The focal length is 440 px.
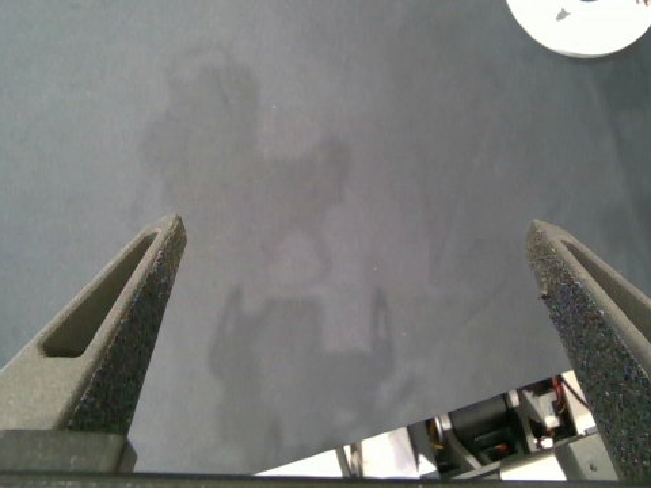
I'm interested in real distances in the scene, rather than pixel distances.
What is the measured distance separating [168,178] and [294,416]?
20.0 centimetres

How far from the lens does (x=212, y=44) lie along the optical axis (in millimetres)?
338

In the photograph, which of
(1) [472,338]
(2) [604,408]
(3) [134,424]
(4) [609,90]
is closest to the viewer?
(2) [604,408]

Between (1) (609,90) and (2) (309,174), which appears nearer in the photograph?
(2) (309,174)

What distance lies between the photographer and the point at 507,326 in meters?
0.346

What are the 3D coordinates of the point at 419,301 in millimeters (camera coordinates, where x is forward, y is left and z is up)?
(340, -72, -44)

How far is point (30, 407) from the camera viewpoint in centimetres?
6.5

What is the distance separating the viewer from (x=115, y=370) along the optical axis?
0.080 meters

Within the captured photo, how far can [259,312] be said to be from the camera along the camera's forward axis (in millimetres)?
327

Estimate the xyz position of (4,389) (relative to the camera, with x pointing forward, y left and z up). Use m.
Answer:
(0.068, 0.051, -0.023)

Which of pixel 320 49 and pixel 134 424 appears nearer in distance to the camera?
pixel 134 424

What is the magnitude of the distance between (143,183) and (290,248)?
0.394ft

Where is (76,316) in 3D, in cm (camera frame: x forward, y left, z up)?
(8.3, 4.8, -1.4)

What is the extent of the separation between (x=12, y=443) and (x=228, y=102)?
1.019ft

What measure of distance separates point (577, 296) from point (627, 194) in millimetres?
334

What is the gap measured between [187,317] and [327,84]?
0.684 ft

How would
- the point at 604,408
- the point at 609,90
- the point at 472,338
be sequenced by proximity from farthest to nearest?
1. the point at 609,90
2. the point at 472,338
3. the point at 604,408

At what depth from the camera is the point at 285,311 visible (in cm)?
32.9

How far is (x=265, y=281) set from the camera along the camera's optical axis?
329 millimetres

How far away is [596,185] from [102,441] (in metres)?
0.403

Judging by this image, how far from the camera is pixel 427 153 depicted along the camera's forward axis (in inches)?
13.81

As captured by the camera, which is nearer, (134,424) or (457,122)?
(134,424)

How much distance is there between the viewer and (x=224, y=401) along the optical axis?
1.046 ft
